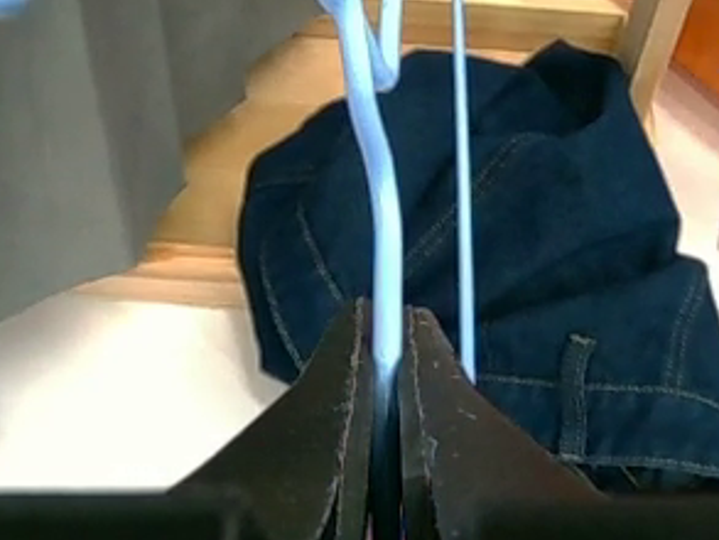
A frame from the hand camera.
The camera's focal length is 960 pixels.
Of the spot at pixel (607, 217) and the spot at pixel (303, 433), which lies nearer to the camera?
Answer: spot at pixel (303, 433)
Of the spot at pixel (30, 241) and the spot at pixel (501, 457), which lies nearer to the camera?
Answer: spot at pixel (501, 457)
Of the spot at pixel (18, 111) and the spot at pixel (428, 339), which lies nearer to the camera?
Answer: spot at pixel (428, 339)
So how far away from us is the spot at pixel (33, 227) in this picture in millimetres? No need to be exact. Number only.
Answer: 468
